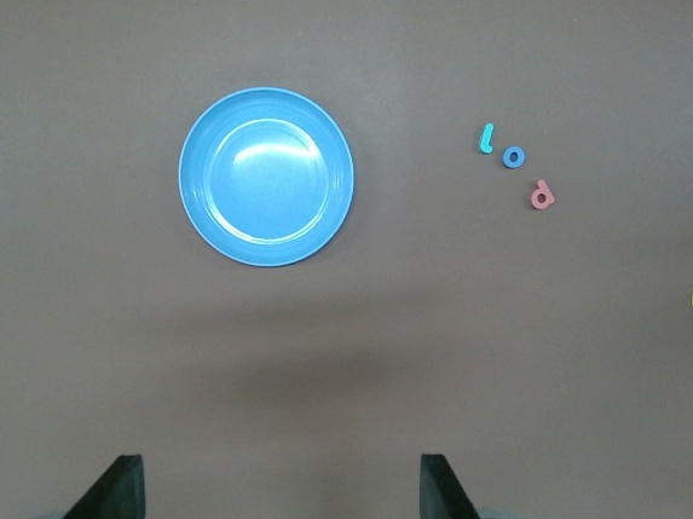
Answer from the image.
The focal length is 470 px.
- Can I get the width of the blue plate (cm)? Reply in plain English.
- Around 19.7 cm across.
